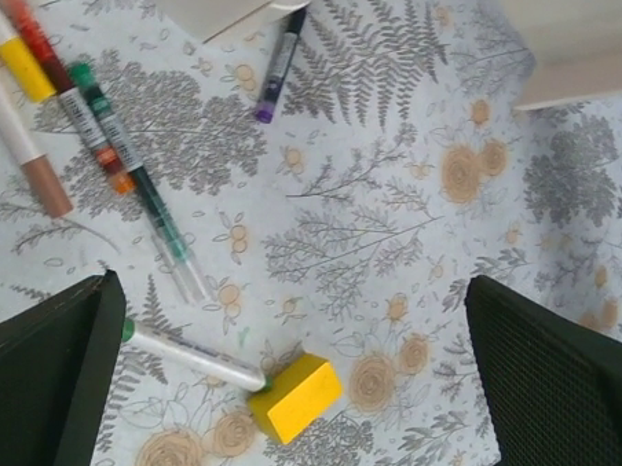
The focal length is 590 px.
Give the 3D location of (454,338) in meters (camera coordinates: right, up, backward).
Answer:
(0.109, -0.080, -0.457)

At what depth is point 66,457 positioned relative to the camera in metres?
0.114

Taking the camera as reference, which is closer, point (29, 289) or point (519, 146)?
point (29, 289)

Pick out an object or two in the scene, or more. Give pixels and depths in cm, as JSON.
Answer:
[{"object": "green-tipped pen", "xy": [190, 351], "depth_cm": 32.4}, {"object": "yellow block", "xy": [295, 397], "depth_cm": 34.6}]

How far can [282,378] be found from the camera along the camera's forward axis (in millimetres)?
362

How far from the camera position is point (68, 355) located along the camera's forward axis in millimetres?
114

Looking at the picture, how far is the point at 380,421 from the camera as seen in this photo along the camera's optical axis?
417 mm

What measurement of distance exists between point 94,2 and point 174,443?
243mm

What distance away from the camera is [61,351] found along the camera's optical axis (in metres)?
0.111

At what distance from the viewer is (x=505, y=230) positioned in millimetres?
490

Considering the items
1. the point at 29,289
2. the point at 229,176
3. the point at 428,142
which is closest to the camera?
the point at 29,289

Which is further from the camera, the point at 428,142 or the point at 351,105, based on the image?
the point at 428,142

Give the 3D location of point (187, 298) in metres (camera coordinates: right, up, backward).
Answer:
(-0.069, -0.036, -0.331)

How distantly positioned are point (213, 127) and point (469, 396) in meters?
0.290

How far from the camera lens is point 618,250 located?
587mm

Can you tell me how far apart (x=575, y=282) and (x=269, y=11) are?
400mm

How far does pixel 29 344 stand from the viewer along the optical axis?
3.87 inches

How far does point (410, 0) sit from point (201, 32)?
7.00 inches
